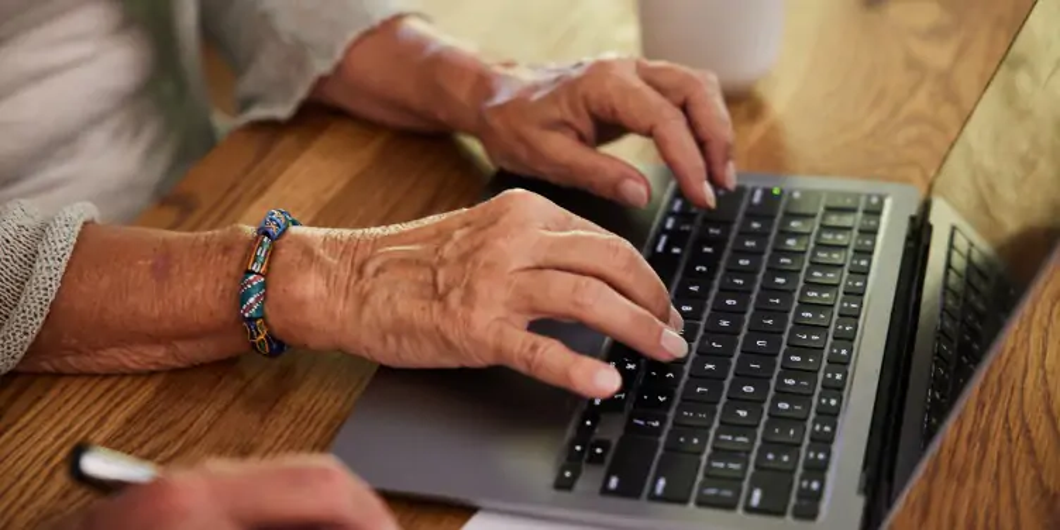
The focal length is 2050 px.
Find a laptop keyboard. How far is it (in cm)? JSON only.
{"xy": [740, 355], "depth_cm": 114.7}
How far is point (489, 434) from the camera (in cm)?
111.5
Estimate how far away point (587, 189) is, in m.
1.32
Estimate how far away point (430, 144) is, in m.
1.41
